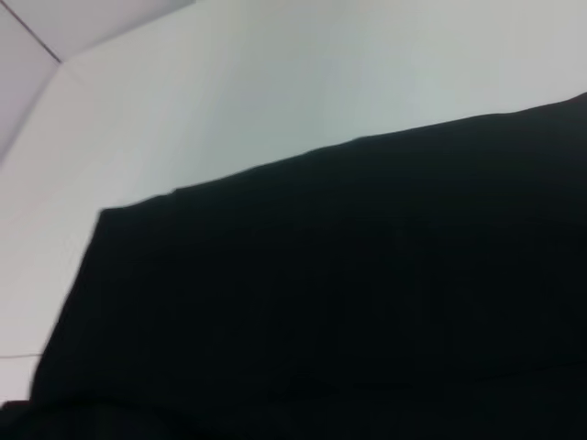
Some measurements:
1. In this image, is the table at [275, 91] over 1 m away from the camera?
No.
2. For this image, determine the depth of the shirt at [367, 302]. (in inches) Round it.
16 in.
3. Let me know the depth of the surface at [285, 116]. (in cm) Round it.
62 cm.
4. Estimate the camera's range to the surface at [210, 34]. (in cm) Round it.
83 cm.
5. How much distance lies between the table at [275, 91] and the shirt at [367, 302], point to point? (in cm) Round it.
33 cm.
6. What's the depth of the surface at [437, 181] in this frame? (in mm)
452 mm.
